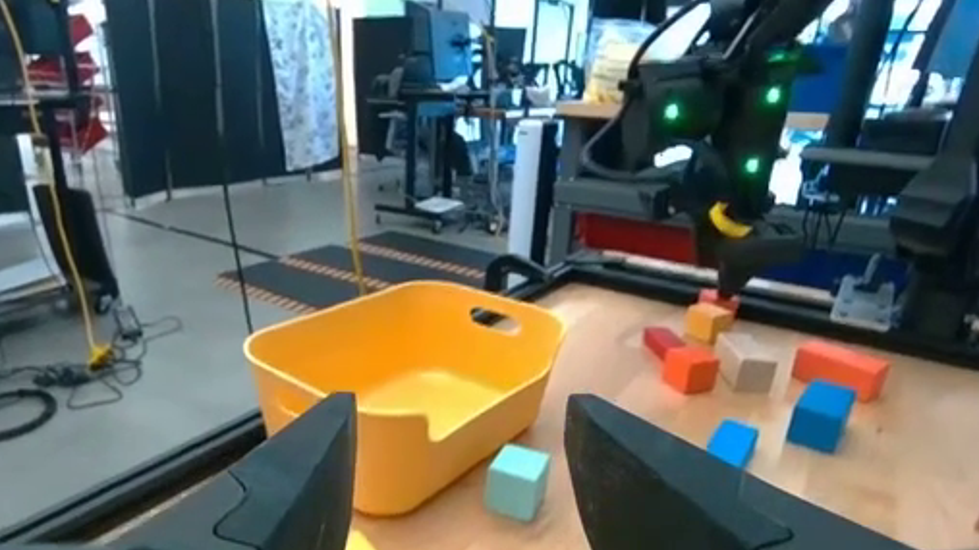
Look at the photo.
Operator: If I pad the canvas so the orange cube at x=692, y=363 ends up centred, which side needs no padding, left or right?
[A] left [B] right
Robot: A
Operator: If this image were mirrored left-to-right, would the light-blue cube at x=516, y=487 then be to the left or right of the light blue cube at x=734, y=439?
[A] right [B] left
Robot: A
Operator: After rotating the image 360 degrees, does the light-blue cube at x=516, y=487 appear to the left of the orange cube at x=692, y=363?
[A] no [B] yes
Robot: B
